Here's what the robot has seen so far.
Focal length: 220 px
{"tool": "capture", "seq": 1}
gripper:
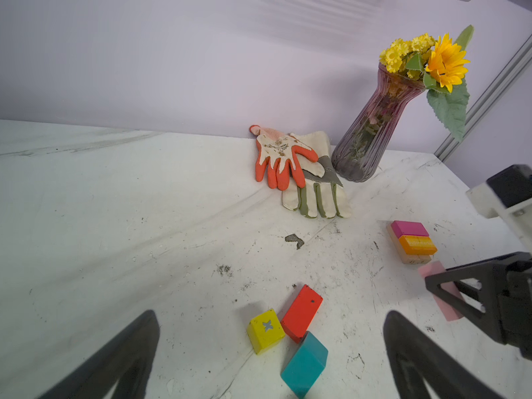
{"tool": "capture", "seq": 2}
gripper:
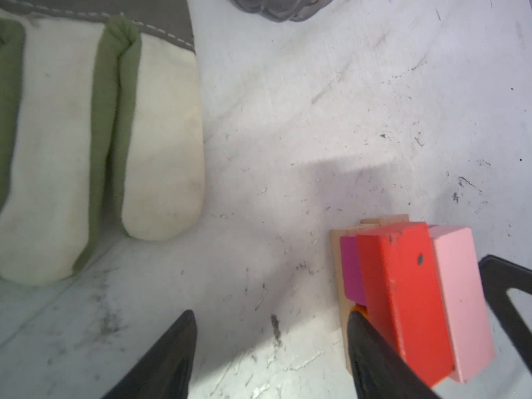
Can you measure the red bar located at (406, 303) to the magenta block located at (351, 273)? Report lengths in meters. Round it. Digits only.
0.03

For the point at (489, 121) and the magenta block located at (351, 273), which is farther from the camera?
point at (489, 121)

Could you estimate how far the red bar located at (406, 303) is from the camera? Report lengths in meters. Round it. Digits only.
0.09

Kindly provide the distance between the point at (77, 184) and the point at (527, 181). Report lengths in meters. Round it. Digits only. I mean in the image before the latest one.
0.54

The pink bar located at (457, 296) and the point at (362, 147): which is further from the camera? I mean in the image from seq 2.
point at (362, 147)

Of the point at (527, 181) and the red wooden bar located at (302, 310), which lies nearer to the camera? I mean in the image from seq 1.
point at (527, 181)

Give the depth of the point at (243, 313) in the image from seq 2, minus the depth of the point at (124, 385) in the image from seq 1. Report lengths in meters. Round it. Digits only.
0.03

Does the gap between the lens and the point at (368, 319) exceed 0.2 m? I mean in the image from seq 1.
yes

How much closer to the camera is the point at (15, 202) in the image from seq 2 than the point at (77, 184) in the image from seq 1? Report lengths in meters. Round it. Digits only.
0.28

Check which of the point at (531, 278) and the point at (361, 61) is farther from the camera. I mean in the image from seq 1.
point at (361, 61)

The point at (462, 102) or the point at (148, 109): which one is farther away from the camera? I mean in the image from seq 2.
point at (462, 102)

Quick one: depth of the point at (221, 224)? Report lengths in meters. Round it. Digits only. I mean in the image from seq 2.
0.11

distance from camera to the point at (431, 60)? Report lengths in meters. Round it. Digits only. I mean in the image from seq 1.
0.33

